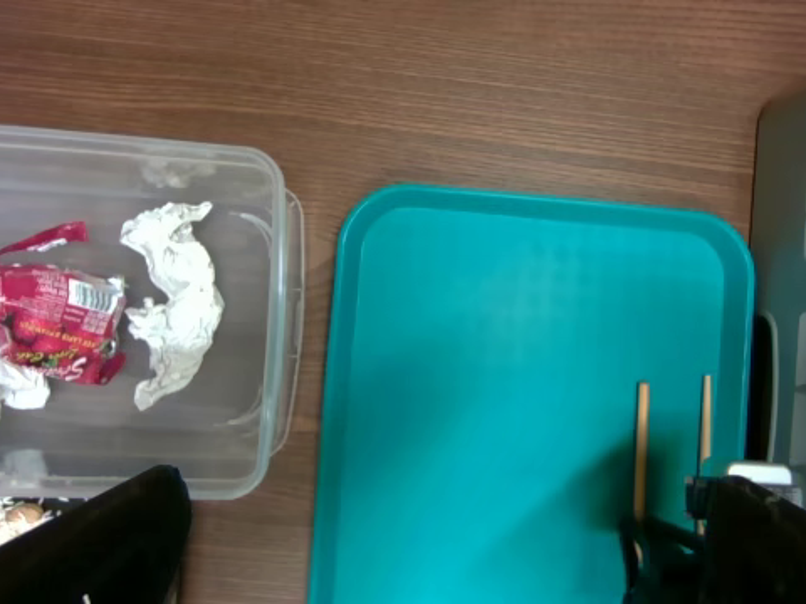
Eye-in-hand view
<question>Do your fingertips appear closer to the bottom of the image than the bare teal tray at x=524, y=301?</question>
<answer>yes</answer>
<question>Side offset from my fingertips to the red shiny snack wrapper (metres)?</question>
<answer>left 0.265</answer>
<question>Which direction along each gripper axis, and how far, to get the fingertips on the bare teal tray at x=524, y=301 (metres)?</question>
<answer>right 0.054, down 0.102, forward 0.290</answer>
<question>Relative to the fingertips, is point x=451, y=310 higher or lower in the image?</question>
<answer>higher</answer>
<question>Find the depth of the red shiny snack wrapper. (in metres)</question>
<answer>0.347</answer>
